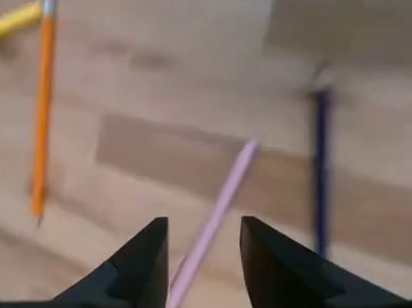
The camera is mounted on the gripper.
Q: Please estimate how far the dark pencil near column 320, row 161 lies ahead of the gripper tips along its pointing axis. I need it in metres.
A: 0.093m
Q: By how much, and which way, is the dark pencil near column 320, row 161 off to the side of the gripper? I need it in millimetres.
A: Right by 74mm
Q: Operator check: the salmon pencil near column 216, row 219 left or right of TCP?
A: Right
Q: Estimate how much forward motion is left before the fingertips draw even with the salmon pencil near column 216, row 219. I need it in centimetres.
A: 10.7cm
